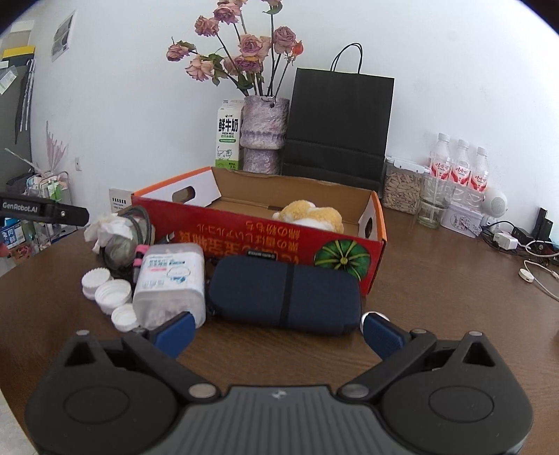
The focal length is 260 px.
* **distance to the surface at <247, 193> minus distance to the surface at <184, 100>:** -11.1 inches
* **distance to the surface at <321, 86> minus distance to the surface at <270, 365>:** 13.8 inches
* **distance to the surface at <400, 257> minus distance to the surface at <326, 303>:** 6.1 inches
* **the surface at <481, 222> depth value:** 22.1 inches
